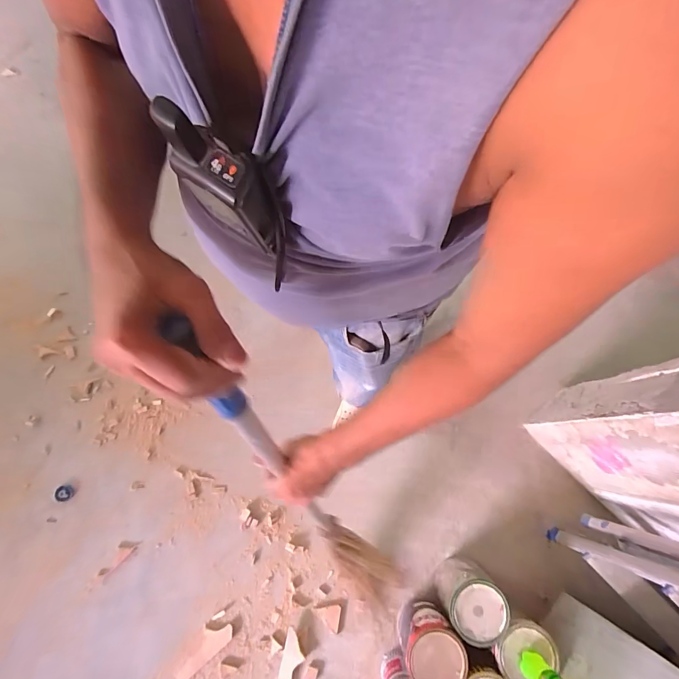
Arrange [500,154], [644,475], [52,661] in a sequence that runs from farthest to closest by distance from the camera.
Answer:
[52,661]
[644,475]
[500,154]

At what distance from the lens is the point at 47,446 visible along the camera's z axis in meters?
1.256

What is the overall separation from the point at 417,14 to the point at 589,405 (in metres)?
1.129

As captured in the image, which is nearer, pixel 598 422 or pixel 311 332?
pixel 598 422

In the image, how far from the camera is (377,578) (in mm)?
1142

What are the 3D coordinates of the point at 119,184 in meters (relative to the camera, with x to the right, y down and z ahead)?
(-0.166, -0.116, 0.283)

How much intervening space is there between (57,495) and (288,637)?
878 mm

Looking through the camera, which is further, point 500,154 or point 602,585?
point 602,585

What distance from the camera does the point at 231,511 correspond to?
1.207 meters

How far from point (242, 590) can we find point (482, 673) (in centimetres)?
72.4

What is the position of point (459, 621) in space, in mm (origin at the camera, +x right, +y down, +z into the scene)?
(325, 765, 954)

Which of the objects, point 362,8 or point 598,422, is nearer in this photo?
point 362,8

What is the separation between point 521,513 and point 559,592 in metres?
0.257

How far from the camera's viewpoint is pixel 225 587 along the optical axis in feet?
3.749

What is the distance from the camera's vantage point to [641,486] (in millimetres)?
940

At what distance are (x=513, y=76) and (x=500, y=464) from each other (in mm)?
1366

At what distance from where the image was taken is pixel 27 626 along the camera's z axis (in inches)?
43.05

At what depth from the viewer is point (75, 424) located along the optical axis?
1289mm

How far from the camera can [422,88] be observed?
0.485 feet

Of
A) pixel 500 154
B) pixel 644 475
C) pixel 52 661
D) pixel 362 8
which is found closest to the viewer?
pixel 362 8

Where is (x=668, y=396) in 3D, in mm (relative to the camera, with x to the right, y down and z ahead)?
(691, 122, 752)

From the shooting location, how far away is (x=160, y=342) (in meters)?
0.231

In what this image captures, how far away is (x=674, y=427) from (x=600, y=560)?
51.0 centimetres
